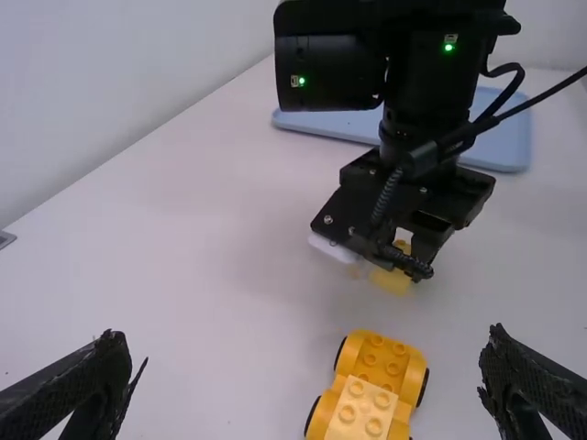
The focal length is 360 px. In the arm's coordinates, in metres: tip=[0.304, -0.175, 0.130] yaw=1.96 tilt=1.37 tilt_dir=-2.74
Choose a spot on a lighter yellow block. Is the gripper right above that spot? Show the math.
Lighter yellow block: at (359, 411)
Spot straight below the gripper: below the image
Error right in the image: about 0.023 m
Error up in the image: about 0.043 m
Image right, in the arm's axes = (cos(yaw), sin(yaw)) = (cos(1.96), sin(1.96)) = (-0.379, 0.925)
Image up, in the arm's axes = (-sin(yaw), cos(yaw)) = (-0.925, -0.379)
Move = error right * image right + error up * image up = 0.023 * (-0.379, 0.925) + 0.043 * (-0.925, -0.379) = (-0.048, 0.005) m
Goal = tip + move = (0.304, -0.175) + (-0.048, 0.005) = (0.256, -0.170) m
Distance to move = sqrt((-0.048)^2 + 0.005^2) = 0.048 m
Lined up (within 0.02 m)? 0.048 >= 0.02, so no
